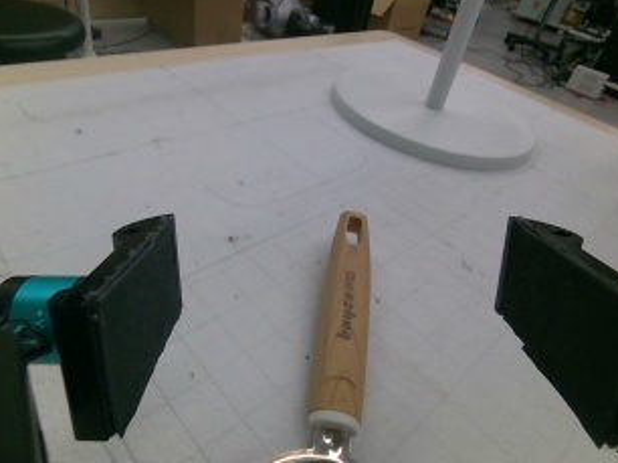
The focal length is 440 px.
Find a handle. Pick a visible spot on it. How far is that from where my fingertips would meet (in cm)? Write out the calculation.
Where the fingertips would meet: pixel (334, 249), depth: about 11.4 cm
Handle: pixel (342, 336), depth: about 19.1 cm
Ahead = object depth - fingertip depth = 19.1 - 11.4 = 7.7 cm
Right of the fingertips: about 1.0 cm
Down from the fingertips: about 4.3 cm
Distance = sqrt(ahead^2 + right^2 + down^2) = sqrt(7.7^2 + 1.0^2 + 4.3^2) = 8.9 cm
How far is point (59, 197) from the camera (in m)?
0.261
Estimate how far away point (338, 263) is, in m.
0.223
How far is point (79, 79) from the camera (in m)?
0.385
